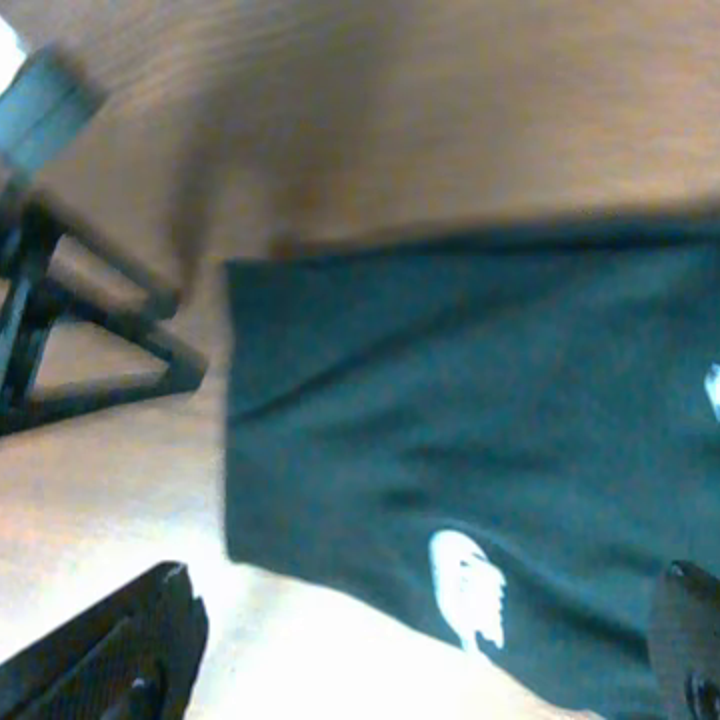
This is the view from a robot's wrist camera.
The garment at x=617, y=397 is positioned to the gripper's right.
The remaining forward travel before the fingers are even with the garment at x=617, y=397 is 123mm.
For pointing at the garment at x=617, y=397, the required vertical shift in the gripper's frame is down.
